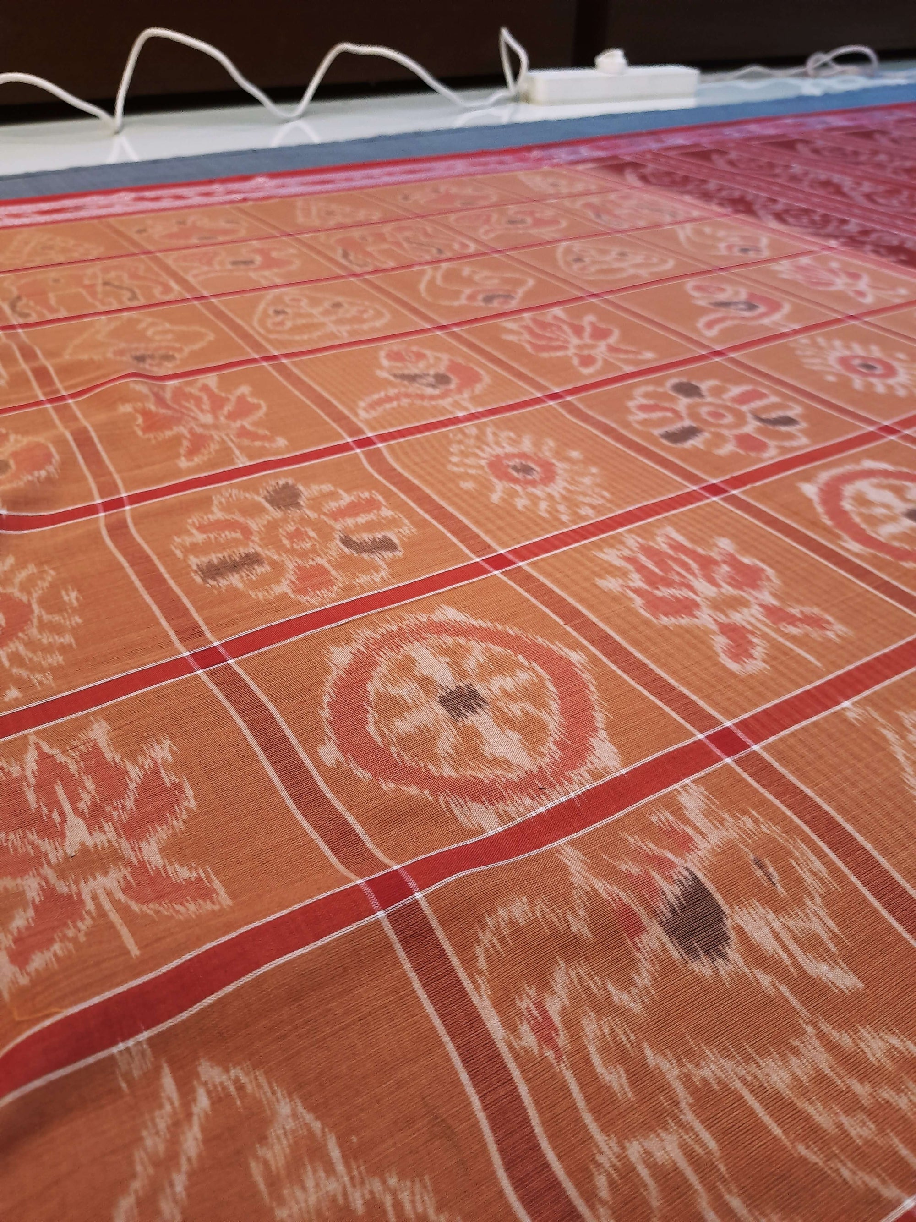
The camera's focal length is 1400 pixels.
1. Let me know the depth of the white electrical socket. In feet, please. Roughly is fine. Answer in JSON.
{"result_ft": 6}
